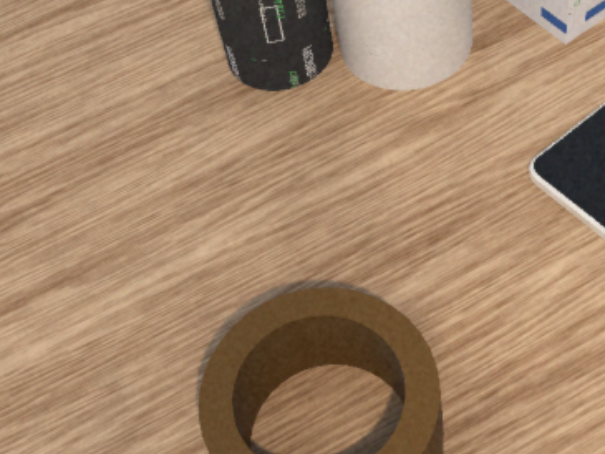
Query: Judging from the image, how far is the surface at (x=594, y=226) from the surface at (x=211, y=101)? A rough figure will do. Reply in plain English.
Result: Measured point to point, the surface at (x=594, y=226) and the surface at (x=211, y=101) are 237 millimetres apart.
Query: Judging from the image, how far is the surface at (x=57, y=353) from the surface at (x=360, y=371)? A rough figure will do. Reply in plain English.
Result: Measured point to point, the surface at (x=57, y=353) and the surface at (x=360, y=371) are 156 millimetres apart.
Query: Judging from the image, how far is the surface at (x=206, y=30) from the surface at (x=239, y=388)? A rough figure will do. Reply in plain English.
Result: Measured point to point, the surface at (x=206, y=30) and the surface at (x=239, y=388) are 274 millimetres apart.
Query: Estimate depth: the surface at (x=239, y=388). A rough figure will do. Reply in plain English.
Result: The distance between the camera and the surface at (x=239, y=388) comes out to 501 millimetres.
